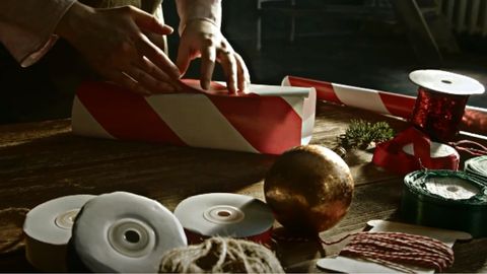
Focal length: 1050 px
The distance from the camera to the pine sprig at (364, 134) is 134 cm.
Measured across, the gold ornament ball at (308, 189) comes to 9 cm.
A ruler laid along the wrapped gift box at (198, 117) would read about 30 cm.
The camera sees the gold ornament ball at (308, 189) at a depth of 103 cm.
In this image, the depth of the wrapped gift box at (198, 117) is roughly 131 cm.
